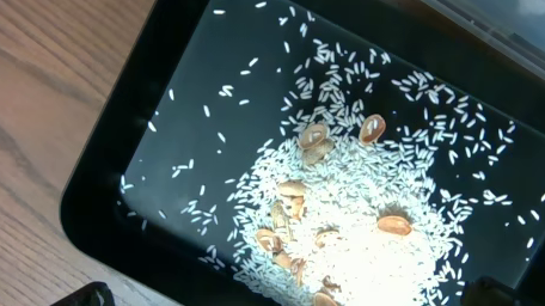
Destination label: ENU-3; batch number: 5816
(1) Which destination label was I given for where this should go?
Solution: The destination label is ENU-3.
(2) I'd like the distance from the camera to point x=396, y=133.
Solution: Approx. 23.1 centimetres
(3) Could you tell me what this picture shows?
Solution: It shows a dark tray on a wooden surface, holding a scattered pile of white rice-like grains with some brown, shell-like pieces mixed in.
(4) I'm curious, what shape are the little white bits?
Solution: They are small, slender ovals.
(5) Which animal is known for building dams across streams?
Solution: The beaver.
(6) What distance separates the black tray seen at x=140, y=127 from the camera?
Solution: Approx. 23.8 centimetres
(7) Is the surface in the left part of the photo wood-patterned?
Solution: Yes, it is.
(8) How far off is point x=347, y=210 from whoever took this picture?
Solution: Approx. 23.1 centimetres
